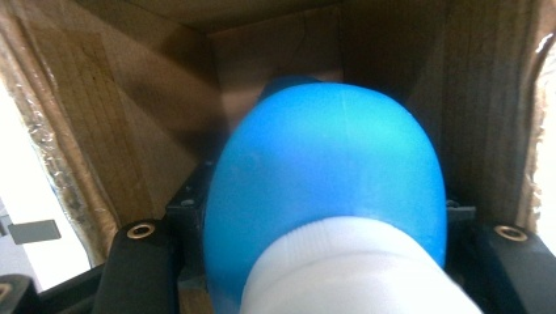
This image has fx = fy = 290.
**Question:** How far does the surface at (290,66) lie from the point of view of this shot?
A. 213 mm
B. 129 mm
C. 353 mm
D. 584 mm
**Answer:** A.

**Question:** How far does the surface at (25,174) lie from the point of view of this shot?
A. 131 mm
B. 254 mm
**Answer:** B.

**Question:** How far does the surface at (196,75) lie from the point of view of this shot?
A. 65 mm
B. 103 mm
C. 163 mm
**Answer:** C.

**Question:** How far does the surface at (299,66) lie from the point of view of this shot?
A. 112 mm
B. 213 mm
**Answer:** B.

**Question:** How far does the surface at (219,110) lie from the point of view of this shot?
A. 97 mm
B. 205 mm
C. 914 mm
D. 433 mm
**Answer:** B.

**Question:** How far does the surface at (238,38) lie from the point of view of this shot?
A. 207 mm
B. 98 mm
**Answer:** A.

